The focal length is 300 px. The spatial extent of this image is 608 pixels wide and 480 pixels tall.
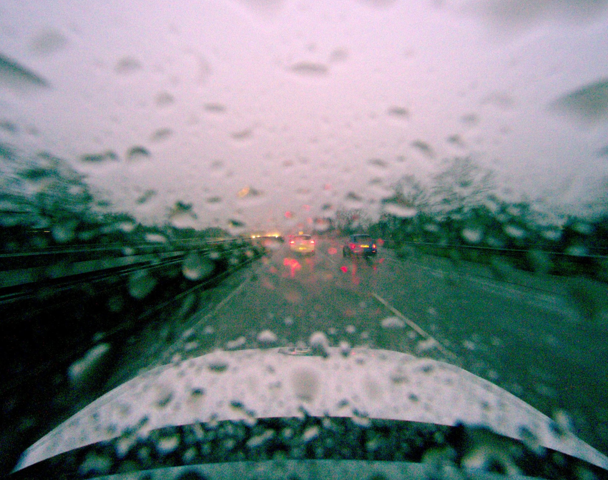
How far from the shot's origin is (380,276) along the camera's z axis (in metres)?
16.9

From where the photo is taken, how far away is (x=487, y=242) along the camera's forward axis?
1476 inches

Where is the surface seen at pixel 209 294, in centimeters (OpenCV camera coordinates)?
(-242, 137, 780)

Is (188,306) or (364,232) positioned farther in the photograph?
(364,232)

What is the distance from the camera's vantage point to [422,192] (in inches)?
1319

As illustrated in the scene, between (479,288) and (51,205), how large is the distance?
30.5 meters

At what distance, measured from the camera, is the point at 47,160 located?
937 inches

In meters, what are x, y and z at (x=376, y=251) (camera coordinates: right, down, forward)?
(3.98, 0.64, 16.98)

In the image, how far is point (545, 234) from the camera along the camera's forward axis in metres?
34.6

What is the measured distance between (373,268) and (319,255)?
13.1ft

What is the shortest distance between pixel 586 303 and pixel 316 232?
14.2 meters

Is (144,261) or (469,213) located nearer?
(144,261)

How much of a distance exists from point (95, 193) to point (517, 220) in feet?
152

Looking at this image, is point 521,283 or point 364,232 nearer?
point 521,283

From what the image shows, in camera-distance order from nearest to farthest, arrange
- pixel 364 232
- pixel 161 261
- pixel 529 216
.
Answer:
pixel 161 261
pixel 364 232
pixel 529 216

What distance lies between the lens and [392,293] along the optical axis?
7.78 metres

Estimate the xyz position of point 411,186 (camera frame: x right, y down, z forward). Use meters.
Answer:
(12.22, -6.09, 34.99)

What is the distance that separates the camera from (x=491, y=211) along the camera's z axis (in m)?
23.6

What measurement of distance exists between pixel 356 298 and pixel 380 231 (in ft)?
34.7

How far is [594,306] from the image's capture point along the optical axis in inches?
249

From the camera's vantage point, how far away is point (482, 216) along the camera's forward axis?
2523 centimetres

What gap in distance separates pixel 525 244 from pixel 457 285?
30.1m

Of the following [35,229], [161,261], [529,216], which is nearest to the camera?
[161,261]
